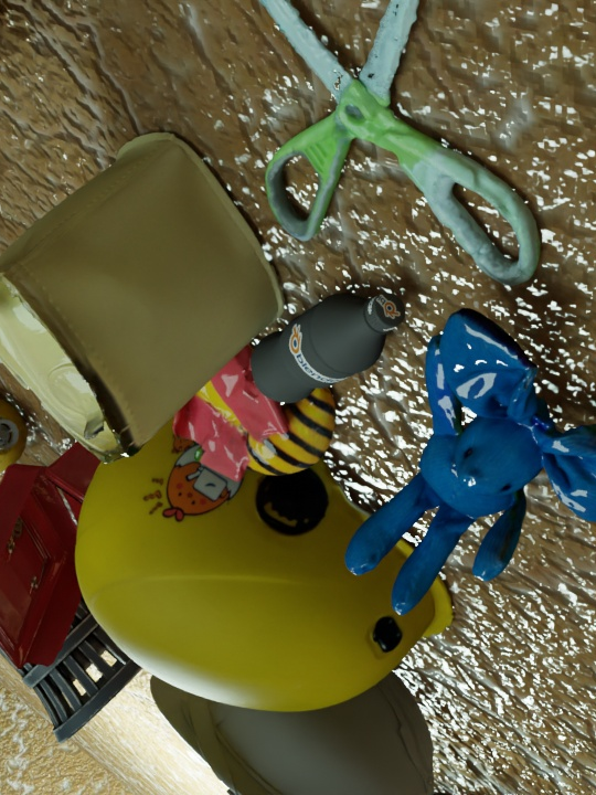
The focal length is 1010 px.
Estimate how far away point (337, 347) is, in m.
0.443
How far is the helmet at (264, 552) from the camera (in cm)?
63.0
